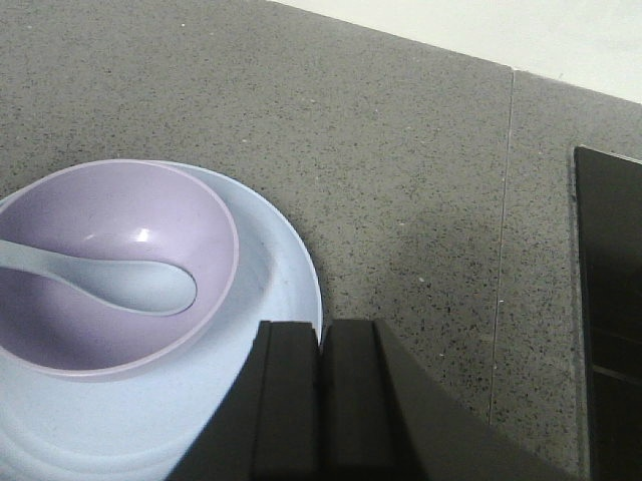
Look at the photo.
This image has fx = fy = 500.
Check whether the distance from the camera to point (x=387, y=38) is below 1000 millimetres. True or false?
Answer:
true
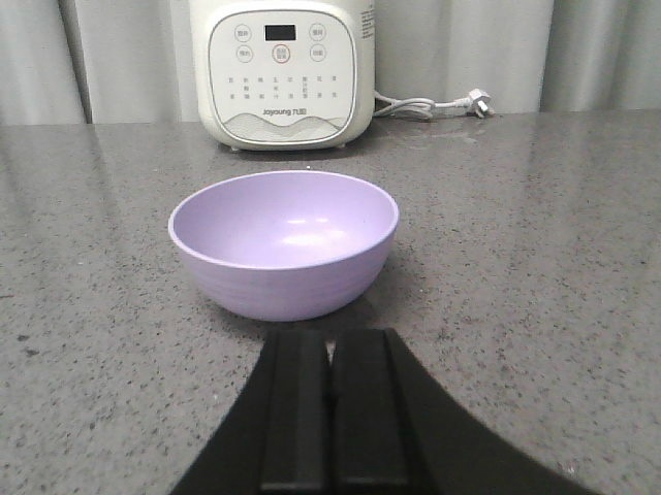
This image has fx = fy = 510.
Check whether the distance from the camera to point (x=220, y=266) is below 120 millimetres. True or false?
Answer:
false
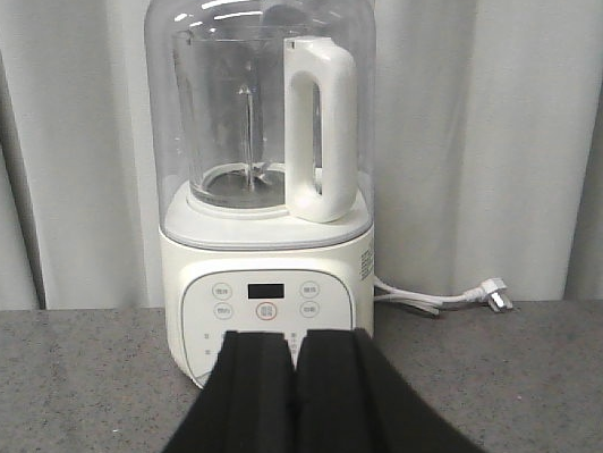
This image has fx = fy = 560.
Check whether the distance from the camera to point (x=167, y=421) is below 400 millimetres. True or false?
Answer:
false
